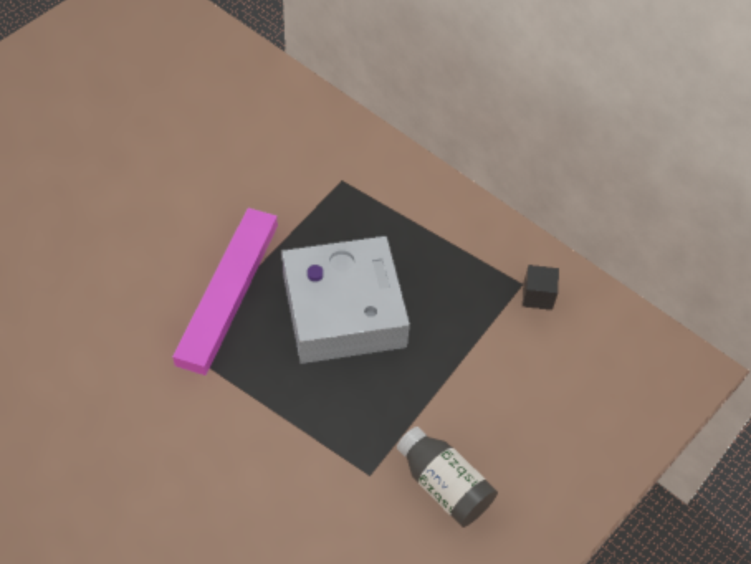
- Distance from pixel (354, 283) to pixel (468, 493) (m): 0.260
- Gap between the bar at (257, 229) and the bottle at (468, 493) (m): 0.215
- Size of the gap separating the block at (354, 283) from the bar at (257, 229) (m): 0.030
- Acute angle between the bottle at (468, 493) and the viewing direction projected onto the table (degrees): 45
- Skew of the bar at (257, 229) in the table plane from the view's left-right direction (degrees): 72
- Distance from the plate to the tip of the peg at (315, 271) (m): 0.007
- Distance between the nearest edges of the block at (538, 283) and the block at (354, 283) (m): 0.133
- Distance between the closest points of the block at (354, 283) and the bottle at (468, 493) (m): 0.109
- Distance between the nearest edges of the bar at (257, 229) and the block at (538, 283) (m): 0.281
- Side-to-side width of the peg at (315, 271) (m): 0.017
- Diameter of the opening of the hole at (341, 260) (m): 0.027
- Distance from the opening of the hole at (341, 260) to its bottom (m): 0.007
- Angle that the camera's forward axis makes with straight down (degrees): 36
